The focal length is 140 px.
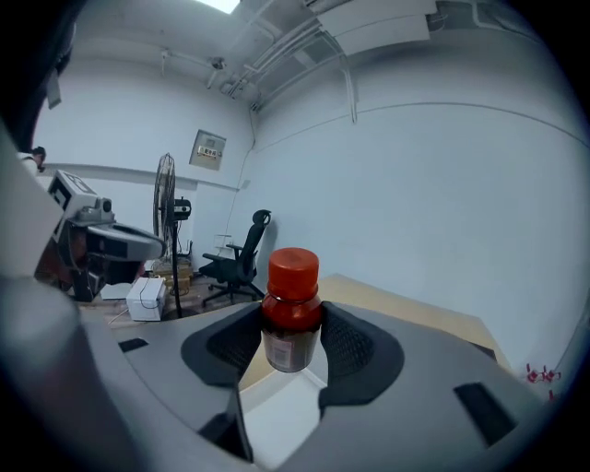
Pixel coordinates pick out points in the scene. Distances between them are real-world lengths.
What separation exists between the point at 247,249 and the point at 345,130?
140.7 centimetres

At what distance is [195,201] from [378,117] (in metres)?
2.30

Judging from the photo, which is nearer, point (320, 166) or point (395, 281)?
point (395, 281)

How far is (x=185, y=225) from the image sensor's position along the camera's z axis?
65.45 inches

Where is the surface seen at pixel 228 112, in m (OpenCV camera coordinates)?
(-1.049, -1.887, 1.653)

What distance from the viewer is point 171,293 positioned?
1.26m

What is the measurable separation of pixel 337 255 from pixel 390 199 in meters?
0.56

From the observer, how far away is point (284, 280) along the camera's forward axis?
0.08 m

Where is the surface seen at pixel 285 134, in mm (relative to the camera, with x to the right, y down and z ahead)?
(-126, -1265, 1557)

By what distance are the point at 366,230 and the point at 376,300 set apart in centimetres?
47.8

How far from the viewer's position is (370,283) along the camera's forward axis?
0.87 m

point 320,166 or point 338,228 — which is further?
point 320,166

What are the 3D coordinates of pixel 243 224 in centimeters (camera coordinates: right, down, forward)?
(-76.6, -13.3, 200.6)

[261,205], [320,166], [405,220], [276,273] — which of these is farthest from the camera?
[261,205]

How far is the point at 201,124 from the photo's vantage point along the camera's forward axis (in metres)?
1.46

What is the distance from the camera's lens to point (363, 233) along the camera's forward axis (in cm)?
92.8

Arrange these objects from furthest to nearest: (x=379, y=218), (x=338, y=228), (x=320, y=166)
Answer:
(x=320, y=166)
(x=338, y=228)
(x=379, y=218)

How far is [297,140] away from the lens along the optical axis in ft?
4.63

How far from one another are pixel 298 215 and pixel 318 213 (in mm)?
233

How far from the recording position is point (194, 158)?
1.54 m

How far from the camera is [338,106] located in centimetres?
104.3

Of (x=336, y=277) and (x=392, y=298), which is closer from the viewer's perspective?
(x=392, y=298)

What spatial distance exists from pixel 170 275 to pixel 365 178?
2.34 meters
